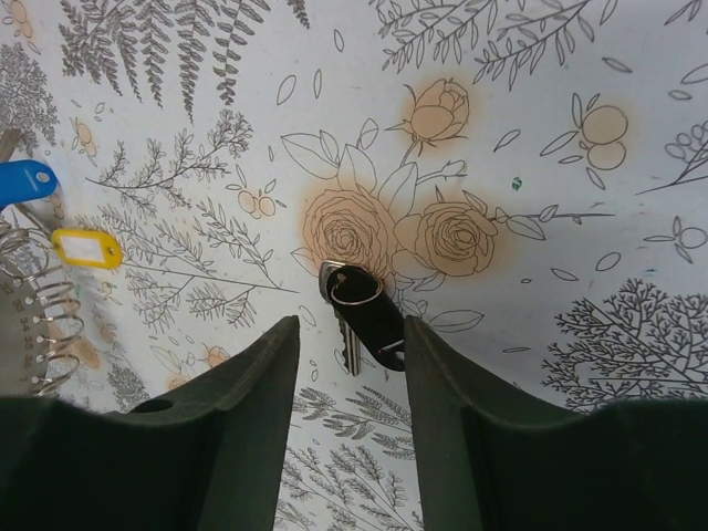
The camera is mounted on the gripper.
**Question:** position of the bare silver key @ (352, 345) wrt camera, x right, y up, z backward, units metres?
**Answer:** (-0.001, -0.031, -0.182)

